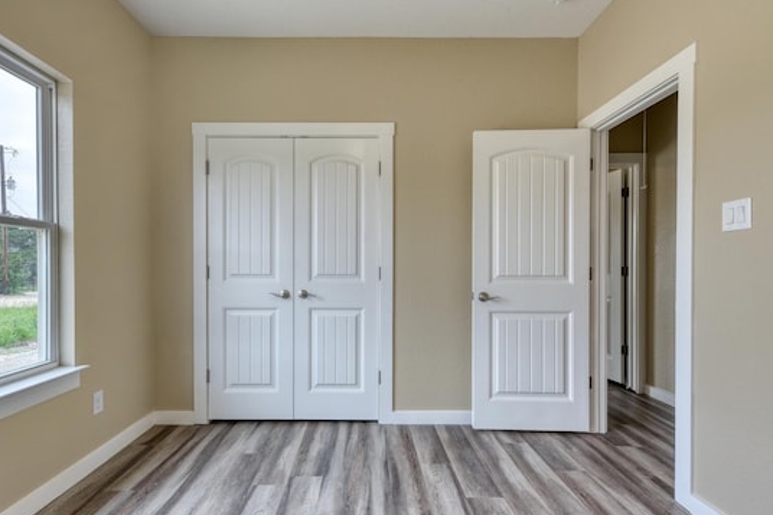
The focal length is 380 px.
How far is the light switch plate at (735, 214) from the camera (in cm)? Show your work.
Edge pixels: (737, 199), (737, 230)
Physical span ≈ 12.4 cm
Apparent span = 230 - 199 = 31 px
Distance = focal length × physical span / apparent span = 380 × 12.4 / 31 = 152.0 cm
